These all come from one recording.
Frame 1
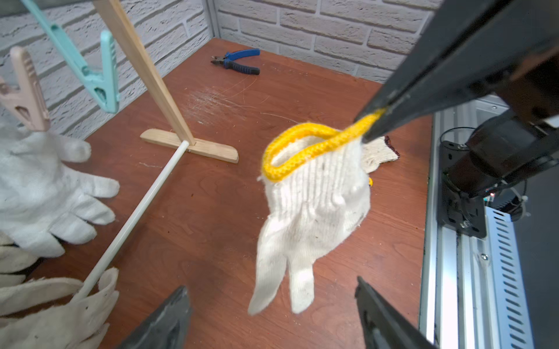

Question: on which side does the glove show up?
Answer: Left.

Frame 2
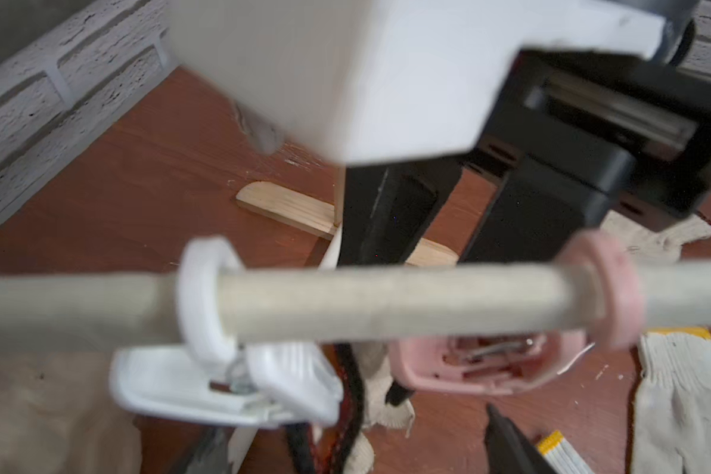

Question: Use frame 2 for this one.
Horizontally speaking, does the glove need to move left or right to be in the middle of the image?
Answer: Left.

